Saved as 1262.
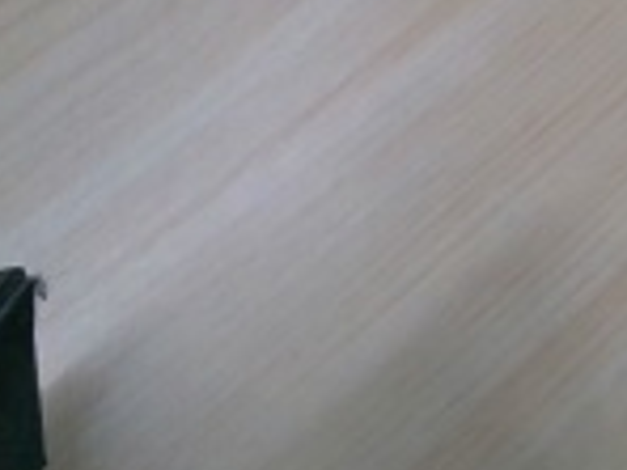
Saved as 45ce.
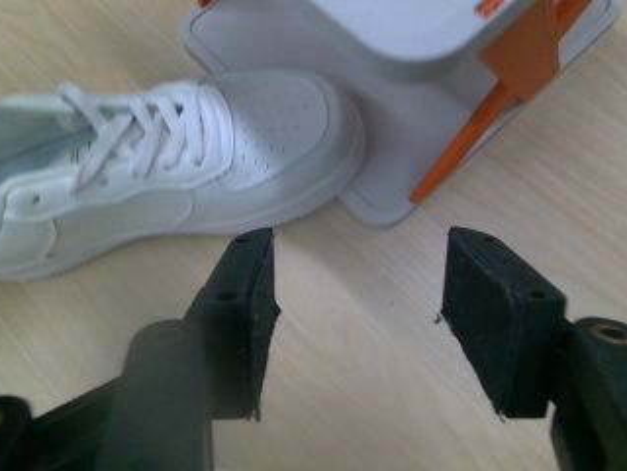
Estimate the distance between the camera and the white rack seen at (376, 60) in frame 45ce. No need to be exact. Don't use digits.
one hundred twenty-eight millimetres
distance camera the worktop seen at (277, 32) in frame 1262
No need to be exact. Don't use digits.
one hundred forty millimetres
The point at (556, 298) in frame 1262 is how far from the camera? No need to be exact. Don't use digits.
one hundred thirty-one millimetres
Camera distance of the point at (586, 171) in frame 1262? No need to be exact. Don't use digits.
one hundred thirty-nine millimetres
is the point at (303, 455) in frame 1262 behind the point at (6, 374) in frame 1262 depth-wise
yes
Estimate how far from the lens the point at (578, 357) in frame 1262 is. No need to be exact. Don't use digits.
one hundred twenty-eight millimetres
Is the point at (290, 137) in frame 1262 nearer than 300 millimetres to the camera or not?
yes
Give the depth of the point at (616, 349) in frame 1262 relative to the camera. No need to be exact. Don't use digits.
one hundred twenty-nine millimetres
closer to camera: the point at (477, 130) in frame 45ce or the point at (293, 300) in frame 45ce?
the point at (477, 130) in frame 45ce
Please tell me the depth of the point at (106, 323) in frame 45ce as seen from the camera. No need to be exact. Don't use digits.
two hundred ninety-one millimetres
